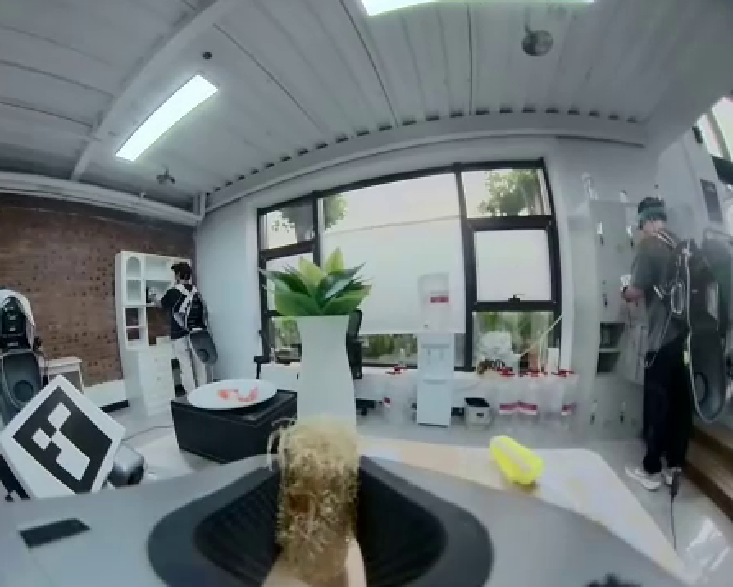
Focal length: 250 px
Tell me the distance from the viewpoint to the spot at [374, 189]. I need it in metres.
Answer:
3.11
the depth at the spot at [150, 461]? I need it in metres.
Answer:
0.28
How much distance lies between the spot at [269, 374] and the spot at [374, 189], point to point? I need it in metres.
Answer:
2.81
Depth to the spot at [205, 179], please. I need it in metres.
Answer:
2.96
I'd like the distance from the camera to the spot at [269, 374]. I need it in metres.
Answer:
3.06
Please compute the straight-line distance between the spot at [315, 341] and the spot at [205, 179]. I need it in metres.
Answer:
3.80
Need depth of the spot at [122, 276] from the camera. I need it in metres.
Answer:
2.15
